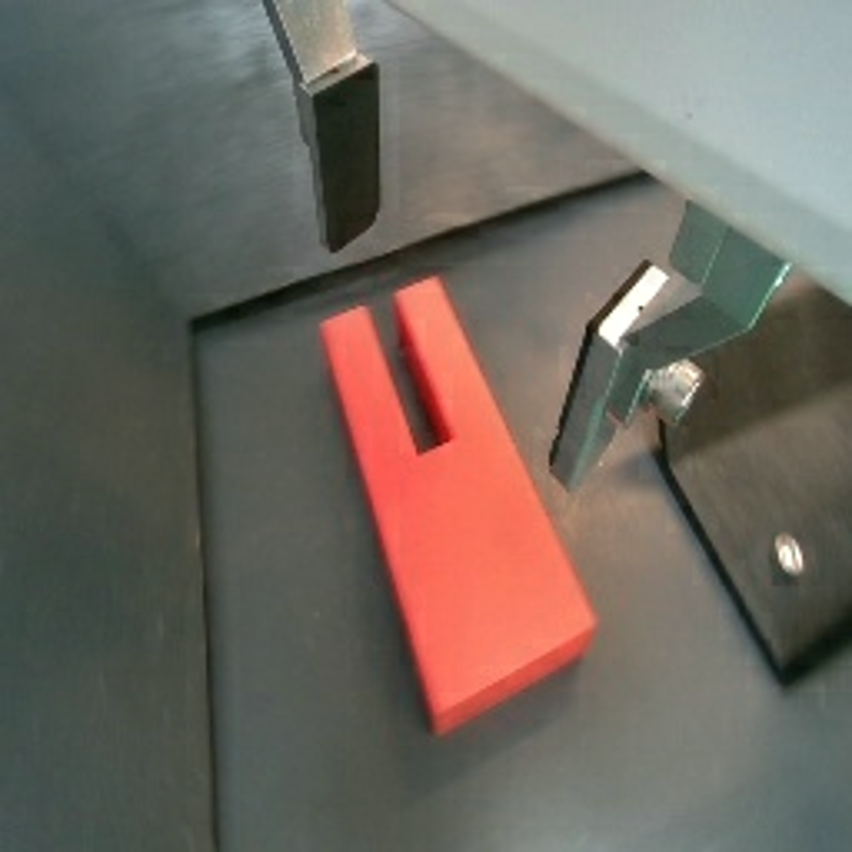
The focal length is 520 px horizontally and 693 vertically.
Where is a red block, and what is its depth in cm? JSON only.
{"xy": [490, 597], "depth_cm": 19.0}
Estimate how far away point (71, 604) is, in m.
0.174
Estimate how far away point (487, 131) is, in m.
0.305
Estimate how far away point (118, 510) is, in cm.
20.2
